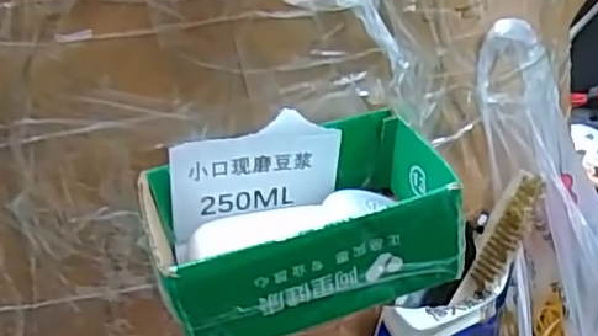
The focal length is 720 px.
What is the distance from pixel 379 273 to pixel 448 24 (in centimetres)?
18.4

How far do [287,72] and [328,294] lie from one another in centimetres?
12.7

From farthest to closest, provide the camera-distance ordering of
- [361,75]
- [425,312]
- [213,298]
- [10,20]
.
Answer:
[425,312] → [361,75] → [10,20] → [213,298]

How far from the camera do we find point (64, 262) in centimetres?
43.6

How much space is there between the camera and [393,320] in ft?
1.53

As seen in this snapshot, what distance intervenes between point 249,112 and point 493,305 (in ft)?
0.87

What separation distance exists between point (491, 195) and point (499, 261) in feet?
0.16

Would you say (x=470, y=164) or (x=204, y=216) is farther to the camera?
(x=470, y=164)

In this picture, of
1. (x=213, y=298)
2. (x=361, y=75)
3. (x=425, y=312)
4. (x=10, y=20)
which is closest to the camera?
(x=213, y=298)

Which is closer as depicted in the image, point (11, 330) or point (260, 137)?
point (260, 137)

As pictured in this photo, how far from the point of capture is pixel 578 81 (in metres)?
1.09

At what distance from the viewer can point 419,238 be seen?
1.164 ft

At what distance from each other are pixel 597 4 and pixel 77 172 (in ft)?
2.83

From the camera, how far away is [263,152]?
390 millimetres

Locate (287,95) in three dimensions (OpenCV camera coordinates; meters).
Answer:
(-0.006, -0.041, 0.405)

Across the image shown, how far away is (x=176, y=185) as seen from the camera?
0.39 m

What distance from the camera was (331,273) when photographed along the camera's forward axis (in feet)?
1.14

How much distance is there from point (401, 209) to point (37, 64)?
20.4 centimetres

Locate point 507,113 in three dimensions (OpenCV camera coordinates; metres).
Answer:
(0.152, -0.040, 0.515)

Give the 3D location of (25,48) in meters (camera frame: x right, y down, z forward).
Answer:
(-0.140, -0.061, 0.384)

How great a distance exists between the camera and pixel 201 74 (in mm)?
392

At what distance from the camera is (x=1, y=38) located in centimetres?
38.1
